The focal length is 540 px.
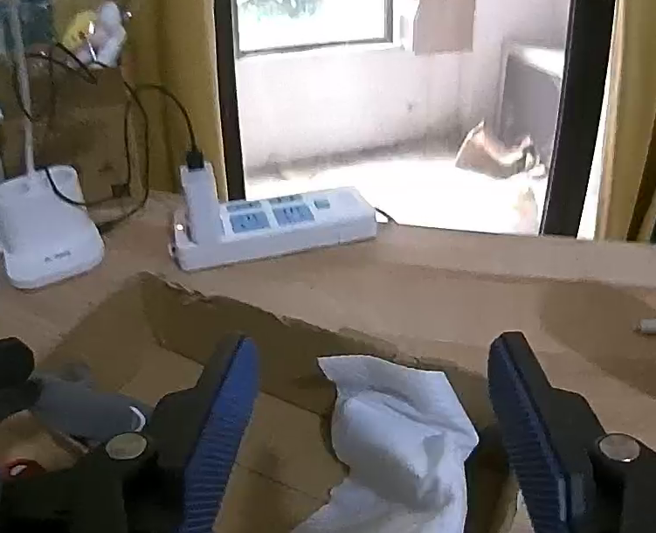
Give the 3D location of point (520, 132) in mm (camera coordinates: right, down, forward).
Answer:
(913, -628, 2393)

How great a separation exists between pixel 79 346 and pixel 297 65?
7.111ft

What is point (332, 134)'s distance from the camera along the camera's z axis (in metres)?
2.444

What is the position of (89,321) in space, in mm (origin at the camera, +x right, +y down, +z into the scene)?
(-151, 38, 319)

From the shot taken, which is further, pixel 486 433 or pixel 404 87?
pixel 404 87

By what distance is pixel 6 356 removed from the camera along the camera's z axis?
0.586 ft

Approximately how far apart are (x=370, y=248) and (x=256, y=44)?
6.588 ft

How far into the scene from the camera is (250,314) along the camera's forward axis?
316 mm

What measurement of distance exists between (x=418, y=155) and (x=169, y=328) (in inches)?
89.97

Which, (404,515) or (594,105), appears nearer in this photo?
(404,515)

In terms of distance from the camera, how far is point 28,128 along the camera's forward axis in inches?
17.24

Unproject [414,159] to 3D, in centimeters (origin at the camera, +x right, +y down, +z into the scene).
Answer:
(40.7, -50.3, 248.7)

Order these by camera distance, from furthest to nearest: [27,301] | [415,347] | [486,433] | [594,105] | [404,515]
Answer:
[594,105], [27,301], [415,347], [486,433], [404,515]

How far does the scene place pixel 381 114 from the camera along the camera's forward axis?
2.458m

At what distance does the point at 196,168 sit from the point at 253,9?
1.983m

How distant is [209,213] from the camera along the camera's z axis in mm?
450

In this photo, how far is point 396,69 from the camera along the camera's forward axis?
2359mm

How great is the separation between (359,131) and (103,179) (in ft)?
6.678

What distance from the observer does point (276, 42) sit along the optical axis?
7.379 ft

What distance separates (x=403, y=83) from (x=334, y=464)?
234.6 centimetres

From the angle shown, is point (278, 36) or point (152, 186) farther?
point (278, 36)

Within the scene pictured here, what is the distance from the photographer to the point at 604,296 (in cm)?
41.0

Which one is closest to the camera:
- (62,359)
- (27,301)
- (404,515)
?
(404,515)
